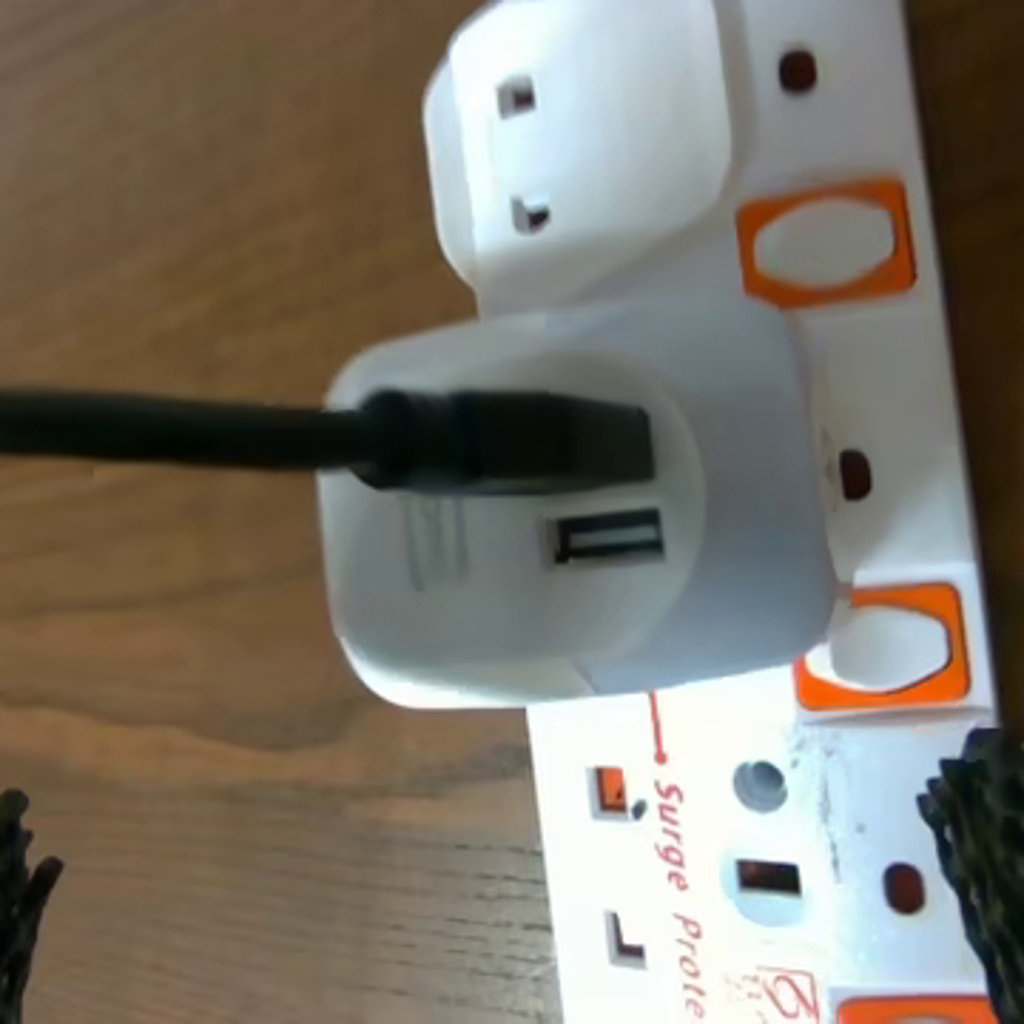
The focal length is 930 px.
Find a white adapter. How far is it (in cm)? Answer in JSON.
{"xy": [561, 541], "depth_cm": 10.7}
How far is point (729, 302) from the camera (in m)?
0.104
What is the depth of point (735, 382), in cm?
9.9
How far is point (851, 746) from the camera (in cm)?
12.2
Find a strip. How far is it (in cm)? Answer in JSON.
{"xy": [797, 851], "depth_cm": 12.5}
